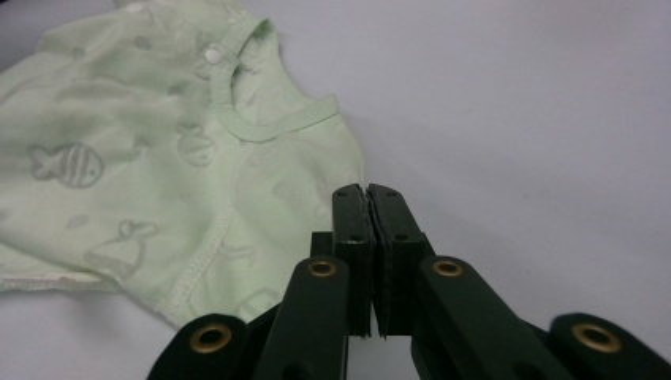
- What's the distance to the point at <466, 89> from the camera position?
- 19.7cm from the camera.
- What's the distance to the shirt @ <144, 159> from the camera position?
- 16.7cm from the camera.
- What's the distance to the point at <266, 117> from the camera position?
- 18.5cm from the camera.
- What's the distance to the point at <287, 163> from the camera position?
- 16.6cm from the camera.
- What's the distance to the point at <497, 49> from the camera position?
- 21.6cm from the camera.
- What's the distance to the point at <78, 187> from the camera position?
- 16.4cm from the camera.
